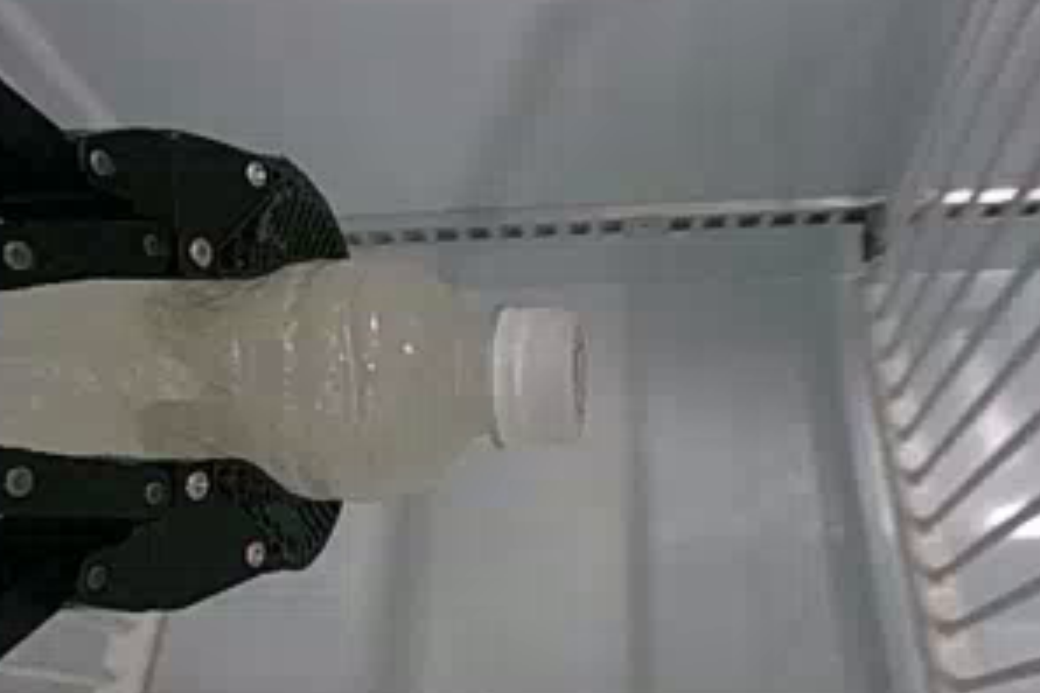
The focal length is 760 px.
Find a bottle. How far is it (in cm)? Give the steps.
Pixel: (327, 372)
Edges: (276, 271), (276, 481)
Apparent size = 481 - 271 = 210 px
True size ≈ 4.0 cm
Distance from the camera = focal length × true size / apparent size = 760 × 4.0 / 210 = 14.5 cm
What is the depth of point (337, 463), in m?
0.145
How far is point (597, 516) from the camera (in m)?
0.302
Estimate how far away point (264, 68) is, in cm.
25.1
